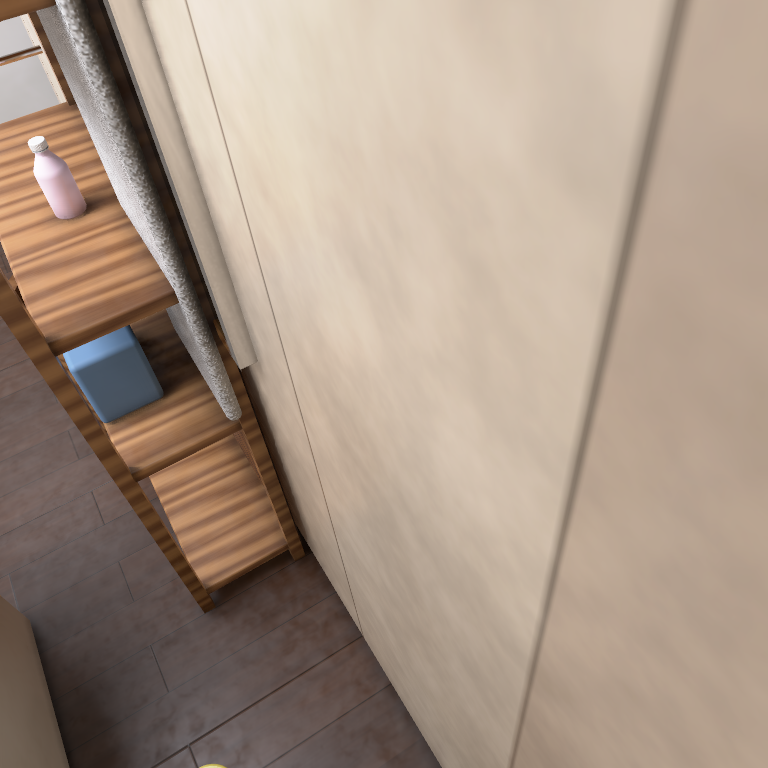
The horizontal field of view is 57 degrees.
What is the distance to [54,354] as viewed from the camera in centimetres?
106.1

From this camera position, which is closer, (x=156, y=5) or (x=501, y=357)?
(x=501, y=357)

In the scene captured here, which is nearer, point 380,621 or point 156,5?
point 156,5

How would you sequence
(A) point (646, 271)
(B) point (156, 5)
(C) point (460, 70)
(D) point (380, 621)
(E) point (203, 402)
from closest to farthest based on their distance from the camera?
(A) point (646, 271) < (C) point (460, 70) < (B) point (156, 5) < (D) point (380, 621) < (E) point (203, 402)

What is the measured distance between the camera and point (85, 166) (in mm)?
1363

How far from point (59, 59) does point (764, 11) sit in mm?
1109

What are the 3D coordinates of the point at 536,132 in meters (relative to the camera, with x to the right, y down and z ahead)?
(0.058, -0.096, 0.269)

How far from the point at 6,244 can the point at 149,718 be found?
1.064 metres

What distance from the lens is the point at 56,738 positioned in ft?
5.047

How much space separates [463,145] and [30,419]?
2.205 meters

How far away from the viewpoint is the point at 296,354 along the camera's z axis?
0.856 metres

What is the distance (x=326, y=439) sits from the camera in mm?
936

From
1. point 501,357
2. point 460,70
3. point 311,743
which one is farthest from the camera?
point 311,743

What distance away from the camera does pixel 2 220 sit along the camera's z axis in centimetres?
126.6

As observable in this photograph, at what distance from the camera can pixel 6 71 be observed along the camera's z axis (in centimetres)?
281.4

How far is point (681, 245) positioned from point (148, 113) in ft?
2.412

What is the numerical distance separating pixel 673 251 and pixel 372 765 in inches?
59.61

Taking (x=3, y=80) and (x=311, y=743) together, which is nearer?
(x=311, y=743)

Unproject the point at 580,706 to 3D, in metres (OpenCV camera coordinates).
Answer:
(0.146, 0.240, 0.525)

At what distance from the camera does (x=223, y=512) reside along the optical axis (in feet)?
5.985

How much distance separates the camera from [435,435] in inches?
21.07

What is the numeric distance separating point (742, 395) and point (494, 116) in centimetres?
14.5

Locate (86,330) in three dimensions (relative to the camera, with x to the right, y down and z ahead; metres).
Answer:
(-0.448, -0.081, 1.064)
